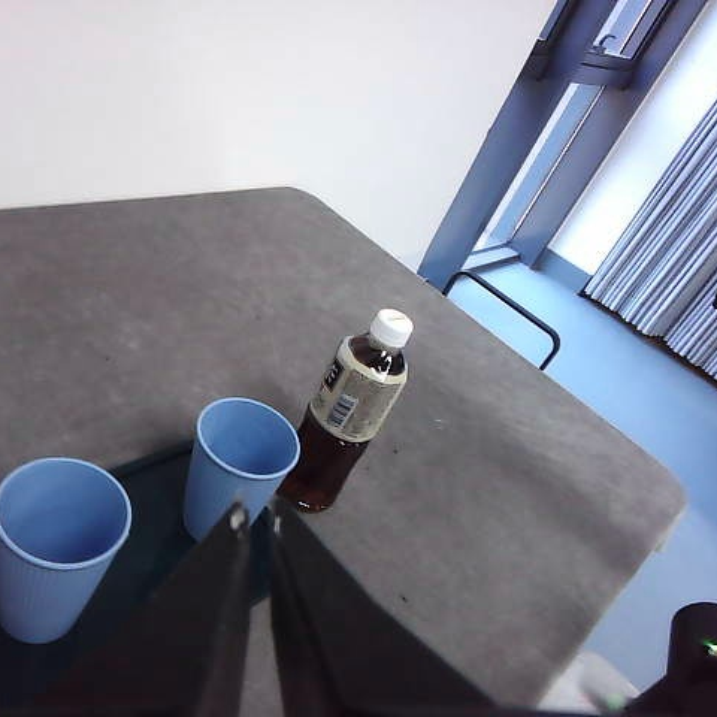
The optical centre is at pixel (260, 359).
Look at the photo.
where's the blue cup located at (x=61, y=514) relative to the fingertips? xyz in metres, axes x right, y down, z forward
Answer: -0.138, 0.077, 0.344
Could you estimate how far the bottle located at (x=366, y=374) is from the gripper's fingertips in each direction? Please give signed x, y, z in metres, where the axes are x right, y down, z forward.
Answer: 0.084, -0.018, 0.420
